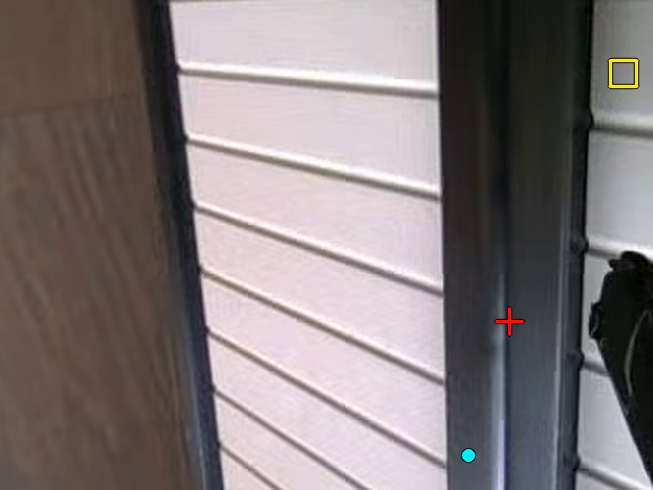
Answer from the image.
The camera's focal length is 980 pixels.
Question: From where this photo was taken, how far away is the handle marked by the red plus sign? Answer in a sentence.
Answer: The handle marked by the red plus sign lies at roughly 18.3 centimetres from the camera.

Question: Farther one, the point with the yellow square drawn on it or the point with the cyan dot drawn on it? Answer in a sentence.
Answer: Between the point with the yellow square drawn on it and the point with the cyan dot drawn on it, the greater distance from the camera belongs to the point with the cyan dot drawn on it.

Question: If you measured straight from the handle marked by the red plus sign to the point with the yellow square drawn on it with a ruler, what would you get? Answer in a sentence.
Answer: The real-world distance between the handle marked by the red plus sign and the point with the yellow square drawn on it is approximately 4.7 centimetres.

